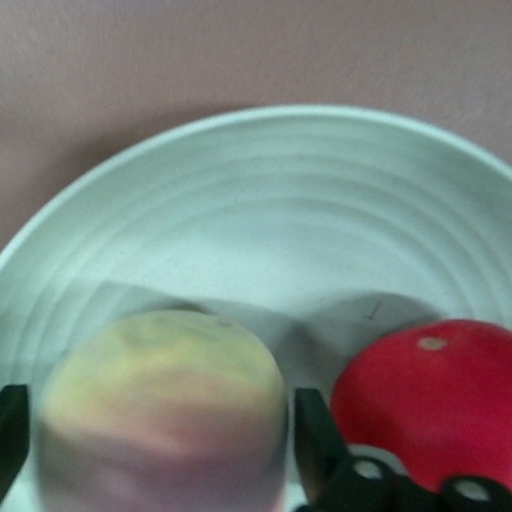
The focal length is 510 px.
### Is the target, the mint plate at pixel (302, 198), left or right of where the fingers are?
Right.

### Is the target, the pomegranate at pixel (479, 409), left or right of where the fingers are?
Right.

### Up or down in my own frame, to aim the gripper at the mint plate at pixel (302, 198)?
Up.

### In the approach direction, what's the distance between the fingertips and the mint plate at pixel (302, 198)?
1.6 cm.

